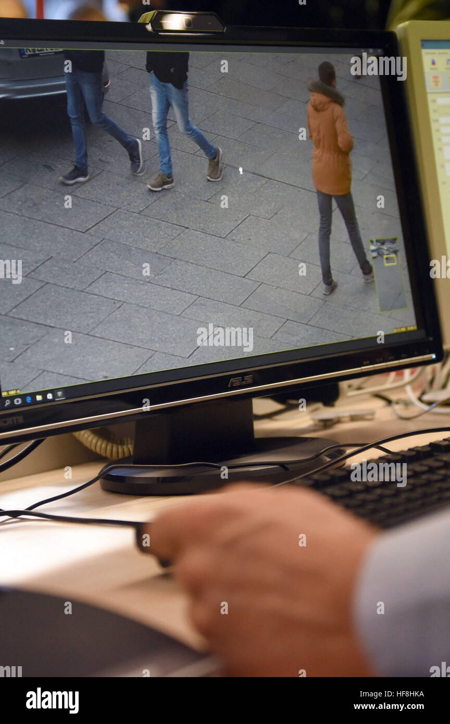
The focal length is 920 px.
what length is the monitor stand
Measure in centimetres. I'd say 23.0 cm.
